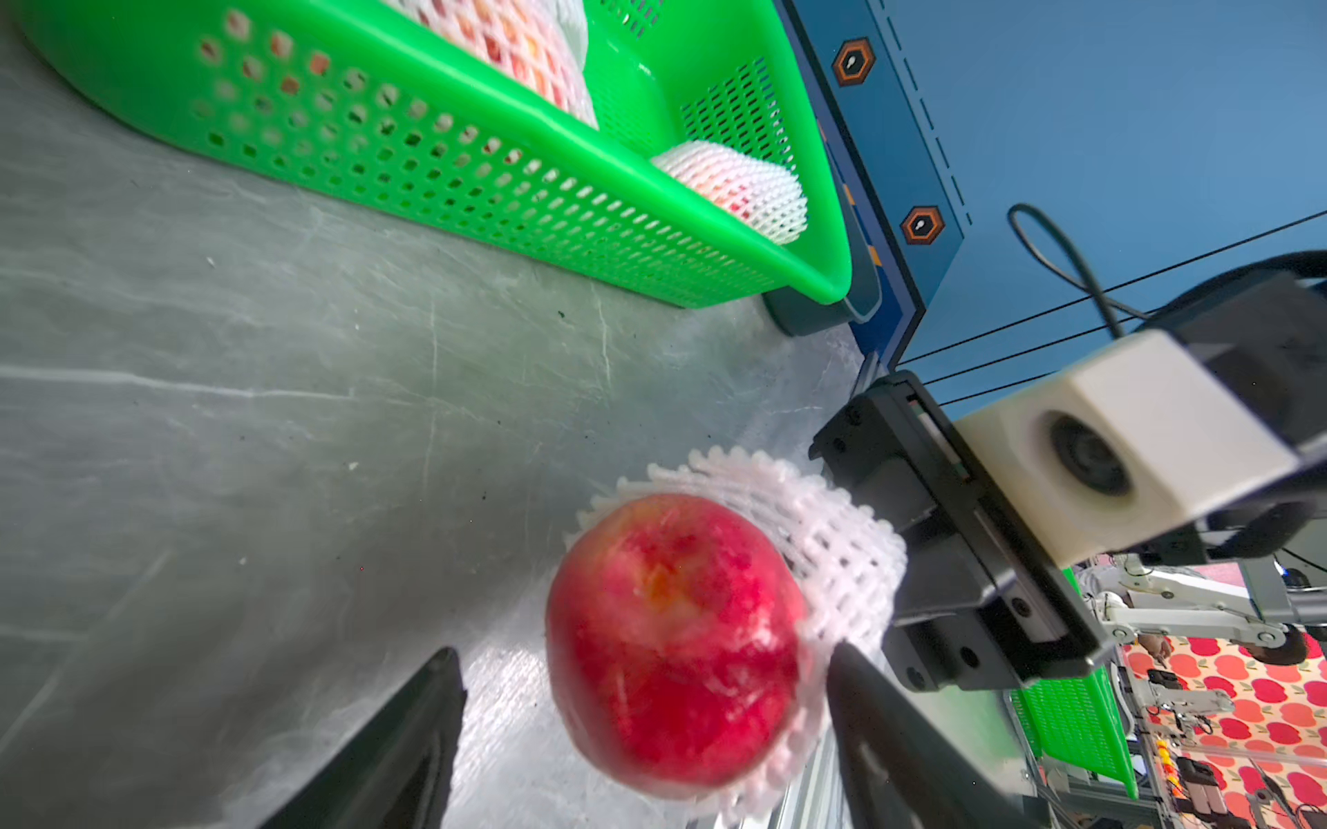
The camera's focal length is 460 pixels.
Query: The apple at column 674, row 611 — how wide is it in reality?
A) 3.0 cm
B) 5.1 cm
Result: B)
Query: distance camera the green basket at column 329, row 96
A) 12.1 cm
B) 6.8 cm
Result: A)
